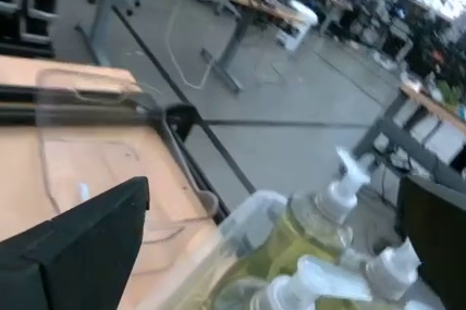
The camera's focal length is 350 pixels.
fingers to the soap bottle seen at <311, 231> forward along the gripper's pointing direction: 0.13 m
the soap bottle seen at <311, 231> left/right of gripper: right
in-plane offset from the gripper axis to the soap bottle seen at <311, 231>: 0.05 m right, then 0.12 m down
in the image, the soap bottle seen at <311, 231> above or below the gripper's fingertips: below
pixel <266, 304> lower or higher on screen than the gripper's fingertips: lower
